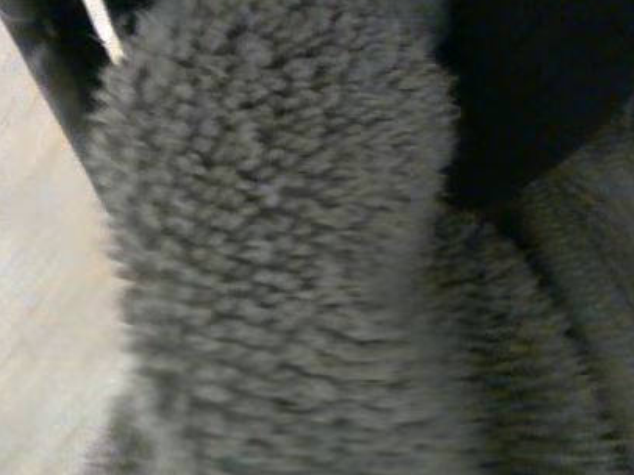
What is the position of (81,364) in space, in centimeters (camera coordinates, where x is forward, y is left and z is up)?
(55.5, 21.1, -11.4)

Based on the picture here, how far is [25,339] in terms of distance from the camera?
0.56 meters

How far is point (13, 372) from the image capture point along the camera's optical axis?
1.814 ft

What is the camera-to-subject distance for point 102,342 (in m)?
0.56

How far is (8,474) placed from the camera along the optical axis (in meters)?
0.53

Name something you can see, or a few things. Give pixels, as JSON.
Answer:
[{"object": "fleece", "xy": [280, 294]}]

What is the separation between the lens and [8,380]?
0.55 metres

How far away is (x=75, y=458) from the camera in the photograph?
534 millimetres

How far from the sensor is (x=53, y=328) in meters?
0.56

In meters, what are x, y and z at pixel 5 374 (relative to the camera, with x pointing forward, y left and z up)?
(0.553, 0.280, -0.122)

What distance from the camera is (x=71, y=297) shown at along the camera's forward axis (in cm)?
57.0
